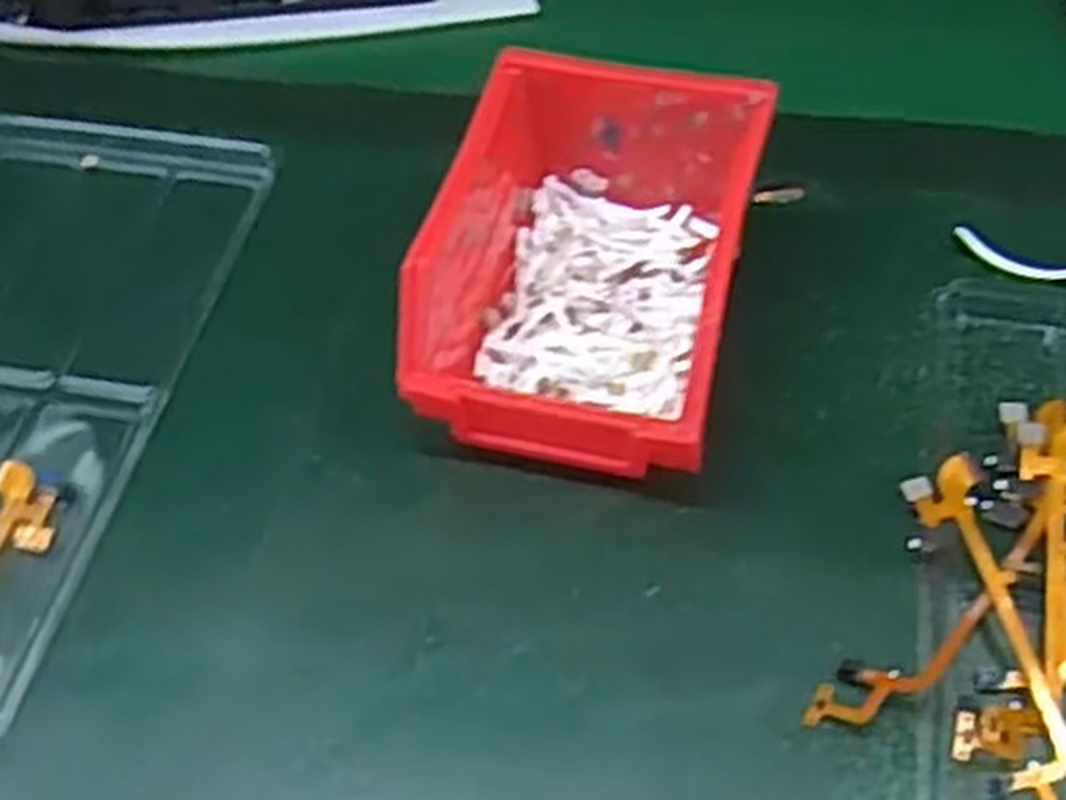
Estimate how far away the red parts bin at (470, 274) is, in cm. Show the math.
Edge pixels: (616, 63), (530, 458)
Physical size: about 14.8 cm
Size in pixels = sqrt((616 - 530)^2 + (458 - 63)^2) = 404 px
Focal length: about 1250 px
Depth = focal length * physical size / size in pixels = 1250 * 14.8 / 404 = 45.8 cm
